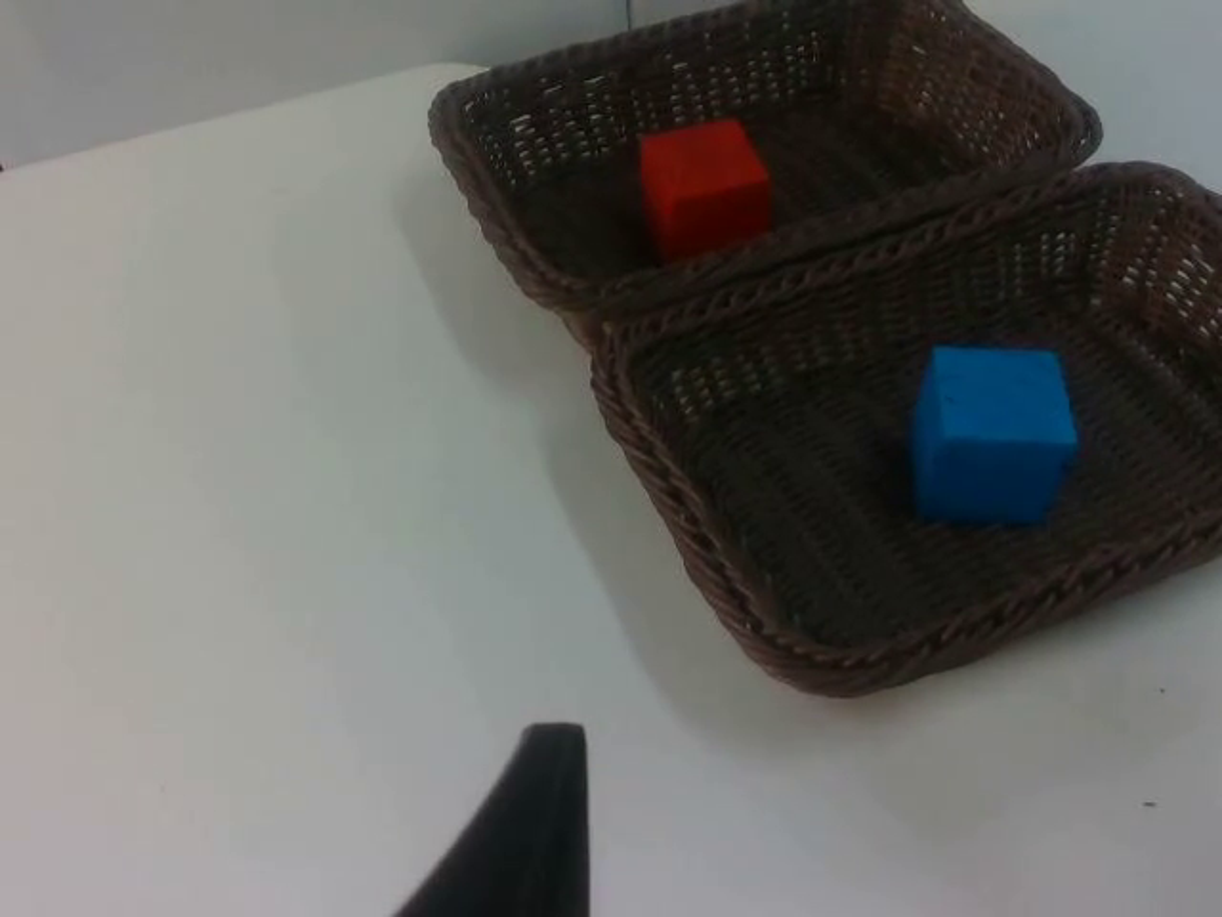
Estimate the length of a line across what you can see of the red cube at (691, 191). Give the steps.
True span: about 6.0 cm
Opposite edges: (643, 202), (768, 175)
Span in pixels = sqrt((768 - 643)^2 + (202 - 175)^2) = 128 px
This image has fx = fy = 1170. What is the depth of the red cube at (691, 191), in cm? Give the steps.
Depth = focal length * true span / span in pixels = 1170 * 6.0 / 128 = 54.8 cm
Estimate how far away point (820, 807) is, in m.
0.416
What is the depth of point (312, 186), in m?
0.664
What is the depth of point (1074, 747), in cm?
42.7
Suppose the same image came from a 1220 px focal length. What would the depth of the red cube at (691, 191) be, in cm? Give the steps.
Depth = focal length * true span / span in pixels = 1220 * 6.0 / 128 = 57.2 cm
